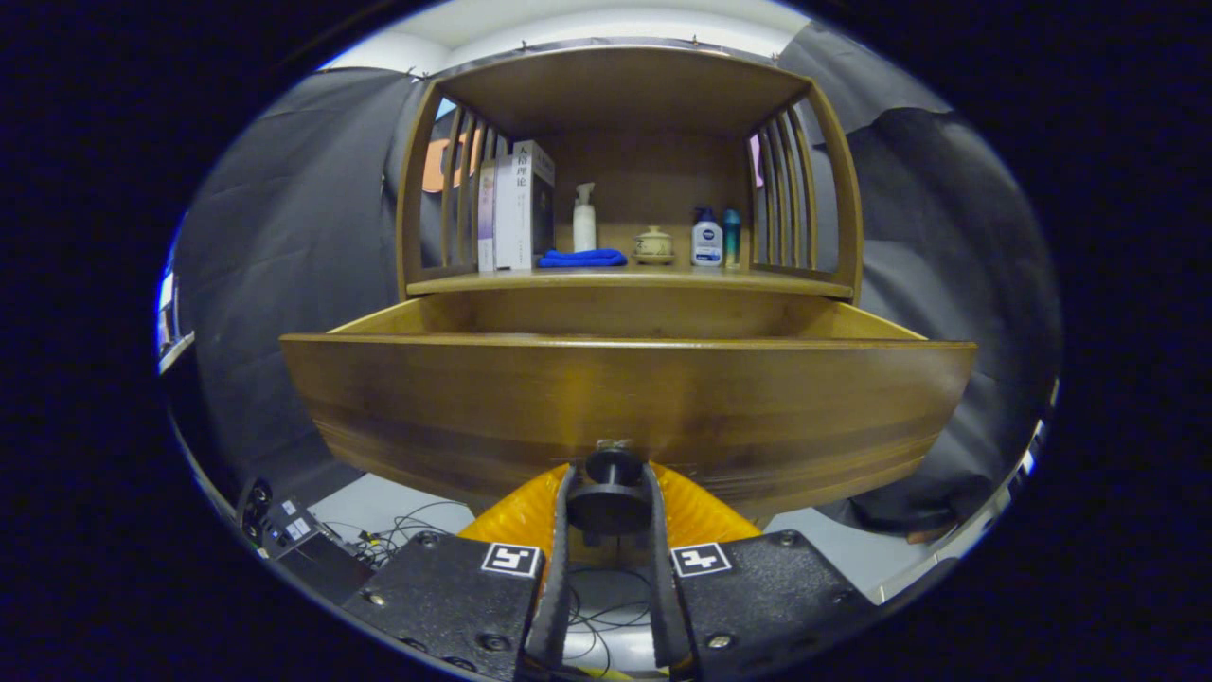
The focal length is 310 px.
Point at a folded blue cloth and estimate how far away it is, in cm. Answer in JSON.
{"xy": [581, 258], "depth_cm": 47.7}
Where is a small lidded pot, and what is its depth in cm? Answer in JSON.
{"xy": [653, 244], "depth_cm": 52.5}
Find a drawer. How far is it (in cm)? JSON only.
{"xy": [625, 399], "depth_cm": 13.3}
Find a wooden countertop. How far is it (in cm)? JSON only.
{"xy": [757, 279], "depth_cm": 30.3}
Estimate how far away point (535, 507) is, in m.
0.096
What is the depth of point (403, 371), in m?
0.133
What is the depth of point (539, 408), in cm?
13.6
